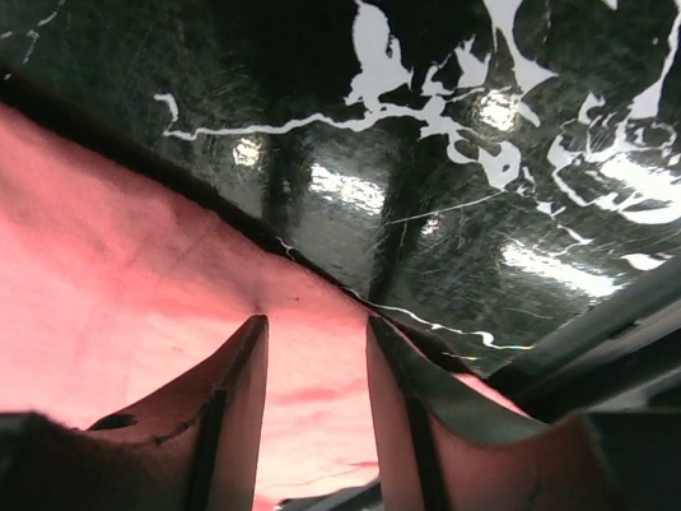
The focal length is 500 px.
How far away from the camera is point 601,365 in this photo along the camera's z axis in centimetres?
18.2

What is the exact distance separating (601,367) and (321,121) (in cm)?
14.4

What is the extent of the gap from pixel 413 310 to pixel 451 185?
0.049m

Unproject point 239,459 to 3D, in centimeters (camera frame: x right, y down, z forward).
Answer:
(-2.0, 4.1, 9.9)

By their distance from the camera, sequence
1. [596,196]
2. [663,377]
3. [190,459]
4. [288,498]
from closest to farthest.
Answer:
[190,459] < [596,196] < [663,377] < [288,498]

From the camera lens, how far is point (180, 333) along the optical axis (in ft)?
0.544

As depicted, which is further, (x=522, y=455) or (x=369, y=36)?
(x=369, y=36)

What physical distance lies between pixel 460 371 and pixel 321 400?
56 mm

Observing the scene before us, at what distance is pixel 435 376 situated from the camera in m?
0.099

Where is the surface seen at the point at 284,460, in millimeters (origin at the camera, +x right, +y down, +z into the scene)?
(-29, 105, 253)

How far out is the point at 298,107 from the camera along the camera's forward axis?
0.101 m

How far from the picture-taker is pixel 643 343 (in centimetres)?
17.0

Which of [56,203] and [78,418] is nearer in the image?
[56,203]

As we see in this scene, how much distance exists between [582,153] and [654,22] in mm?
27

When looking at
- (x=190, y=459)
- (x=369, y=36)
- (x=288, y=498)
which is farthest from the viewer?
(x=288, y=498)

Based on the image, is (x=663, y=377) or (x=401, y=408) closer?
(x=401, y=408)

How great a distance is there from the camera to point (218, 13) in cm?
8.8

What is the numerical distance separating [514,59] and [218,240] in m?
0.081

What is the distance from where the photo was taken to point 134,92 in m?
0.101

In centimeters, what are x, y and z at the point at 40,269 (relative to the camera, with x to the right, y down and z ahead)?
(-9.0, 0.4, 14.5)

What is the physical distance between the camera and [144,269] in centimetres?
13.9

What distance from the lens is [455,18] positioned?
8.6 centimetres

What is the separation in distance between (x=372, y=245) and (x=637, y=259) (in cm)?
6.6
